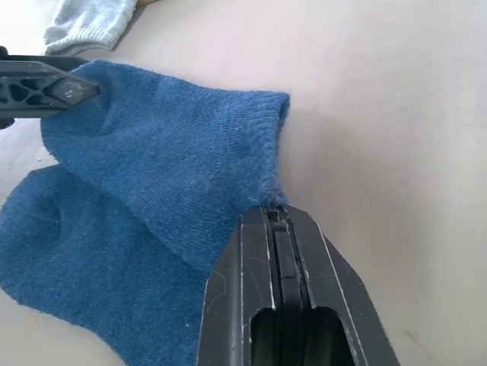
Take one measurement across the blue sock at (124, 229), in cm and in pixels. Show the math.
Actual span ≈ 12.5 cm
Endpoints: (72, 323), (203, 88)
Span in pixels = √((203 − 72)² + (323 − 88)²) = 269 px
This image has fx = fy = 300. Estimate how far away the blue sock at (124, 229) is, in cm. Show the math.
Depth = focal length × actual span / span in pixels = 300 × 12.5 / 269 = 13.9 cm
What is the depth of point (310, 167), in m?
0.135
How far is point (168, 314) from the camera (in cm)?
11.2
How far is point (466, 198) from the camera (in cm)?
10.9
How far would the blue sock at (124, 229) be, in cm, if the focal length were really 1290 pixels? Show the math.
Depth = focal length × actual span / span in pixels = 1290 × 12.5 / 269 = 59.9 cm
